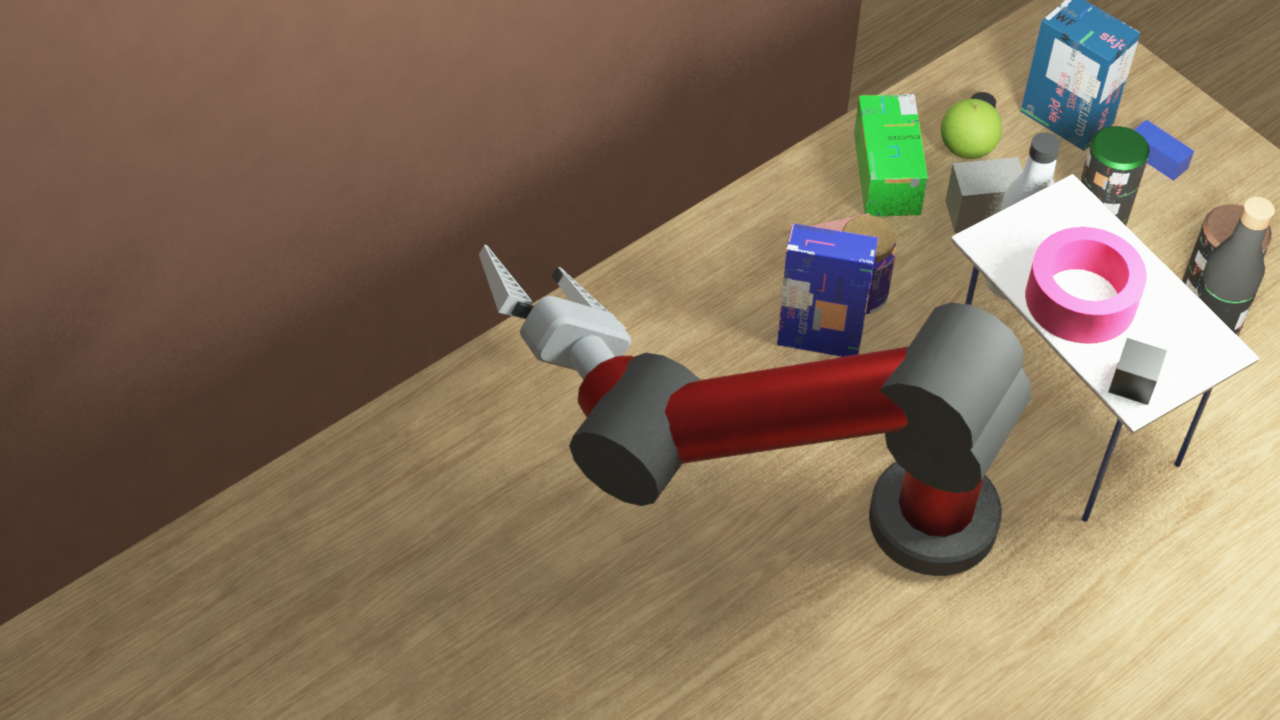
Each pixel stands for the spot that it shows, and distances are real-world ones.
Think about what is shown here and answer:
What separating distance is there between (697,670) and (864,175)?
659mm

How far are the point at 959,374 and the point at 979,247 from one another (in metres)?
0.232

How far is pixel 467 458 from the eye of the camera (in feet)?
6.762

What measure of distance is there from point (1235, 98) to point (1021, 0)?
411mm

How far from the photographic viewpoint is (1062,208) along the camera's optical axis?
1.988 m

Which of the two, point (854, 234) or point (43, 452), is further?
point (43, 452)

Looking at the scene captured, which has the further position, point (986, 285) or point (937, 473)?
point (986, 285)

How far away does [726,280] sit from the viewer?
2.205 meters

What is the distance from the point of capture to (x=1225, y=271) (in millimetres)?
2021

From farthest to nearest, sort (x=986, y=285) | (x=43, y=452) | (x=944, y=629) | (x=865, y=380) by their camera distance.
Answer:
(x=43, y=452) > (x=986, y=285) > (x=944, y=629) > (x=865, y=380)

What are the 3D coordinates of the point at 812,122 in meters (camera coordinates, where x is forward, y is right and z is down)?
(3.053, 0.273, -0.376)

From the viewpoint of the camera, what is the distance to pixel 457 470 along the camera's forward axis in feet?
6.732

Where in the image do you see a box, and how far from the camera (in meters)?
[1079,71], 2.243 meters

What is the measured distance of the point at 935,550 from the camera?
1955 mm

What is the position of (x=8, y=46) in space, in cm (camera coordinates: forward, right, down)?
(192.7, -63.2, -31.4)

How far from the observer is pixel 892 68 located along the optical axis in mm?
3309

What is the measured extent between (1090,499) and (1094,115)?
52.5 cm

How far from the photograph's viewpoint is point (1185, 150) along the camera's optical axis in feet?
7.488
